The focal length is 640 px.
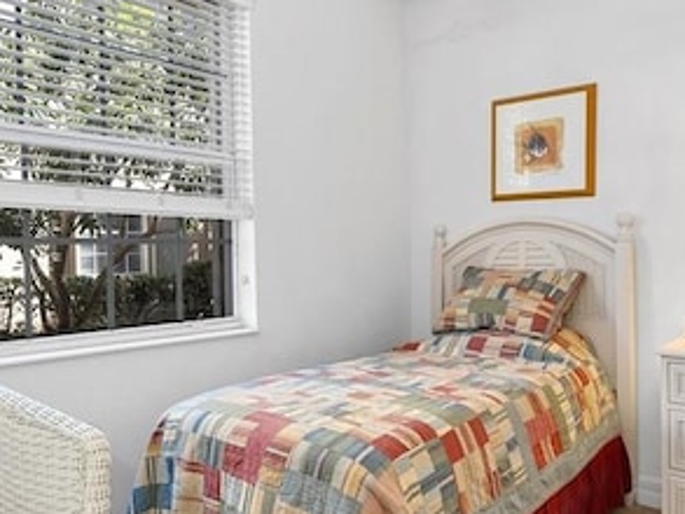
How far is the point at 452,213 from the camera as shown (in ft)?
11.6

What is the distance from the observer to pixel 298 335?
119 inches

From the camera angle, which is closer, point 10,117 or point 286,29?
point 10,117

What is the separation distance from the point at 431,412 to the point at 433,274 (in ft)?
5.51

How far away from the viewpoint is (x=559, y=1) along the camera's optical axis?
314cm

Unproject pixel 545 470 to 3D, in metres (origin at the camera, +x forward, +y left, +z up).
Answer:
(2.19, -0.69, -0.73)

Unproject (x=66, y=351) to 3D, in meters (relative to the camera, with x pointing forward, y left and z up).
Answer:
(2.17, 0.97, -0.33)

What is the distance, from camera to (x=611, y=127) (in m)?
2.99

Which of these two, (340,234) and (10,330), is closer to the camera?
(10,330)

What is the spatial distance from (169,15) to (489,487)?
6.99 ft

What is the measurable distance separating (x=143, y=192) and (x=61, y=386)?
2.59 feet

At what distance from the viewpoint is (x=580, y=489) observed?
96.4 inches

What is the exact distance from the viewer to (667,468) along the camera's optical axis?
2319mm

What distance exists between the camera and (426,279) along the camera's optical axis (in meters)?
3.67

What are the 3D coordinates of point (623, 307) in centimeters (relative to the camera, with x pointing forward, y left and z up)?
(287, -124, -23)

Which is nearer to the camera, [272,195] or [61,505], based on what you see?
[61,505]

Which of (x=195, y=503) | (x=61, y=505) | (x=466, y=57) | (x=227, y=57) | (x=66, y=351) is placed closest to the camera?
(x=61, y=505)

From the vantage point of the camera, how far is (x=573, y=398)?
2.49 meters

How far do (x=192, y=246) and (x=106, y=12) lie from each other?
3.27ft

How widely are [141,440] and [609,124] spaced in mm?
2464

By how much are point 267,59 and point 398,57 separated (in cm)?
107

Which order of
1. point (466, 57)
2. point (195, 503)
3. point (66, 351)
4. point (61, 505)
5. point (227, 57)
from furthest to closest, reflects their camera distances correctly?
point (466, 57) → point (227, 57) → point (66, 351) → point (195, 503) → point (61, 505)

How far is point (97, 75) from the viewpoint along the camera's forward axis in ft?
7.60
